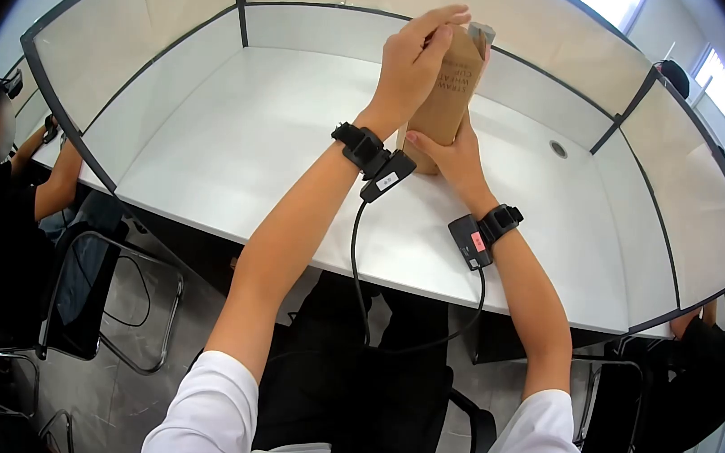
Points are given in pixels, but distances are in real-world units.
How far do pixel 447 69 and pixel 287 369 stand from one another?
48.7 centimetres

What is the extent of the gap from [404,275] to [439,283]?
0.046 meters

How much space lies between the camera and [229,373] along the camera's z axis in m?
0.192

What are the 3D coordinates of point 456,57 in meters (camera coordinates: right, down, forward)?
(0.096, -0.176, 0.235)

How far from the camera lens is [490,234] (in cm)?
32.9

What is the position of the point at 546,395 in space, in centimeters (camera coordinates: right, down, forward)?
(20.2, 18.3, 20.8)

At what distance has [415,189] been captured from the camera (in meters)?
0.392

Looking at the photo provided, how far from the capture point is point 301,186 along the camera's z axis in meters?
0.272

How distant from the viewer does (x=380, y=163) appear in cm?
29.9

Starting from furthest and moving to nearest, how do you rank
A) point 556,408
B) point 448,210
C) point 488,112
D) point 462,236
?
point 488,112 > point 448,210 > point 462,236 > point 556,408

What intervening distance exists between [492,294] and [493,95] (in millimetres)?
466

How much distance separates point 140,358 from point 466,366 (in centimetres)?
126.6

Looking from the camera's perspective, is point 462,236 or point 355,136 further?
point 462,236

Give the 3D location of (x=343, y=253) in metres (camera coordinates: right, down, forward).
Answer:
(-0.023, 0.033, 0.329)

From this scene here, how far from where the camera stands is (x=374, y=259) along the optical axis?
340 millimetres

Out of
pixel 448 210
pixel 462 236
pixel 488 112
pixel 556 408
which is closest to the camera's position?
pixel 556 408

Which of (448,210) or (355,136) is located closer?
(355,136)

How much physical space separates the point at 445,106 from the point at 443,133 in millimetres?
45

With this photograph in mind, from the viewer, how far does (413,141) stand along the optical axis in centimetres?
34.0

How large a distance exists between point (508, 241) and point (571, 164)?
405 millimetres

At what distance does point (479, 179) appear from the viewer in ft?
1.137

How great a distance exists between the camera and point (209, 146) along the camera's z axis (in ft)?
1.268
